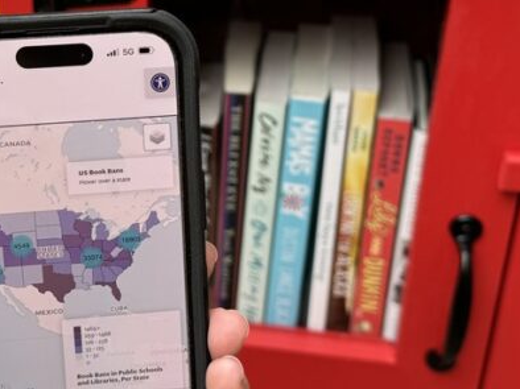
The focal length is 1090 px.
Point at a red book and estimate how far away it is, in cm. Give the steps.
Location: (383, 191)
Endpoints: (366, 335), (401, 44)
Span in the image = √((401 − 366)² + (335 − 44)²) = 293 px
Physical span ≈ 20.6 cm
Depth = focal length × physical span / span in the image = 1090 × 20.6 / 293 = 76.6 cm
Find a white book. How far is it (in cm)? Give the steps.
Location: (331, 170)
Endpoints: (314, 330), (347, 16)
Span in the image = √((347 − 314)² + (330 − 16)²) = 316 px
Physical span ≈ 22.2 cm
Depth = focal length × physical span / span in the image = 1090 × 22.2 / 316 = 76.6 cm
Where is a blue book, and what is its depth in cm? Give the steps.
Location: (300, 176)
Endpoints: (281, 325), (316, 27)
Span in the image = √((316 − 281)² + (325 − 27)²) = 300 px
Physical span ≈ 20.9 cm
Depth = focal length × physical span / span in the image = 1090 × 20.9 / 300 = 75.9 cm
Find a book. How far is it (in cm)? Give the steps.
Location: (355, 172)
Endpoints: (337, 329), (371, 20)
Span in the image = √((371 − 337)² + (329 − 20)²) = 311 px
Physical span ≈ 21.7 cm
Depth = focal length × physical span / span in the image = 1090 × 21.7 / 311 = 76.1 cm
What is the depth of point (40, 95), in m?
0.614
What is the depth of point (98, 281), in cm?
64.3
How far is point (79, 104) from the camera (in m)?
0.618
